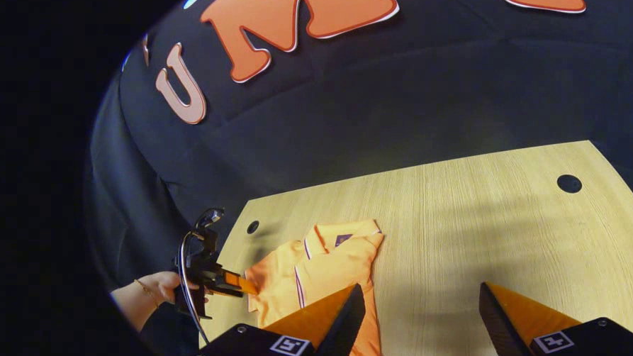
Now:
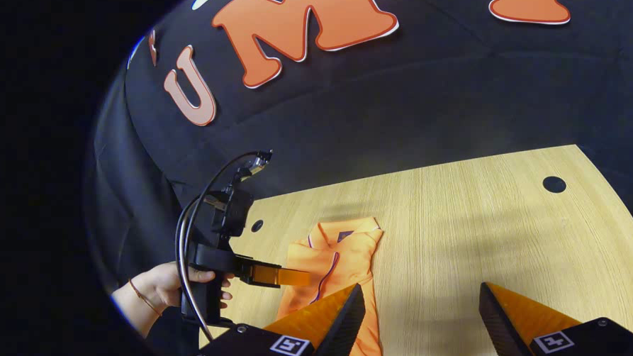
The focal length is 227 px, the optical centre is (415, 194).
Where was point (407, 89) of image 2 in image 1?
[409, 79]
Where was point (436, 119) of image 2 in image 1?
[441, 112]
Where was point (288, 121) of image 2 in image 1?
[280, 116]
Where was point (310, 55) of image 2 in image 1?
[301, 44]
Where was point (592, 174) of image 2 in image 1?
[607, 173]
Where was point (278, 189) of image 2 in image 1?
[274, 188]
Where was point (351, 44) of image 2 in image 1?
[346, 30]
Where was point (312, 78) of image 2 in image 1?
[304, 69]
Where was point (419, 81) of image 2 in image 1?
[423, 70]
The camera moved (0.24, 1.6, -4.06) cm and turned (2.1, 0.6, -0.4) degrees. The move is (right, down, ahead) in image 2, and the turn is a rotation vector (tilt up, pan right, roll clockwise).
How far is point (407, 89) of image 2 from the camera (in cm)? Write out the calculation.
Same point in image 1: (409, 79)
Lens distortion: too large to triangulate
Estimated depth: about 39.8 cm
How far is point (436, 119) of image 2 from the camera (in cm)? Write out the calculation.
Same point in image 1: (441, 112)
Lens distortion: too large to triangulate
Estimated depth: about 46.0 cm
